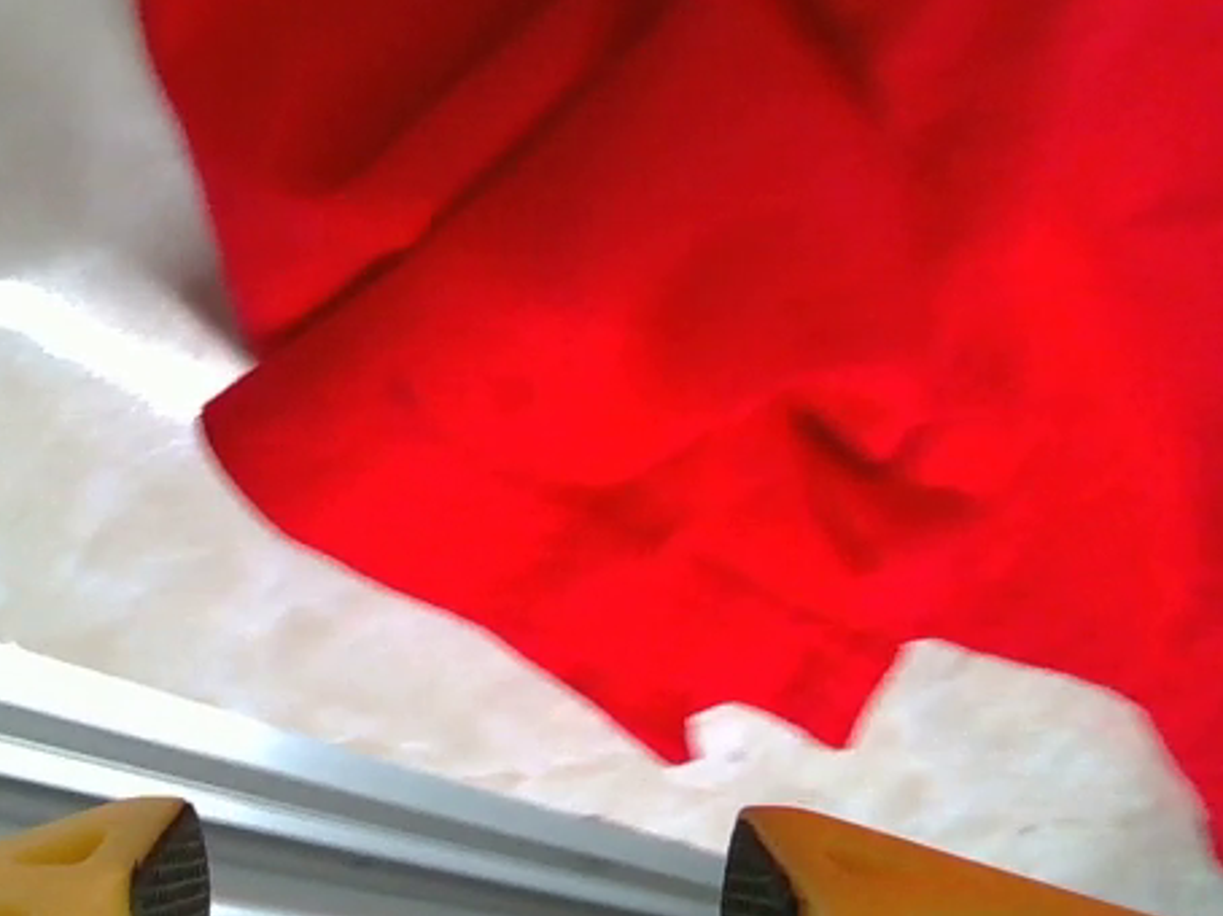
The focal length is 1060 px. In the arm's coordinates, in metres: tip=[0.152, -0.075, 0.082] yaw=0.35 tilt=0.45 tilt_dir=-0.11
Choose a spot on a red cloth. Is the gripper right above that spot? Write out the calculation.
Red cloth: pixel (777, 235)
Spot straight below the gripper: (285, 484)
Error right in the image ≈ 0.069 m
Error up in the image ≈ 0.023 m
Image right, in the arm's axes = (cos(yaw), sin(yaw)) = (cos(0.35), sin(0.35)) = (0.939, 0.343)
Image up, in the arm's axes = (-sin(yaw), cos(yaw)) = (-0.343, 0.939)
Move = error right × image right + error up × image up = 0.069 × (0.939, 0.343) + 0.023 × (-0.343, 0.939) = (0.057, 0.045) m
New position = tip + move = (0.152, -0.075) + (0.057, 0.045) = (0.209, -0.030) m
Distance to move = √(0.057² + 0.045²) = 0.073 m
Lined up (within 0.02 m)? 0.073 ≥ 0.02, so no
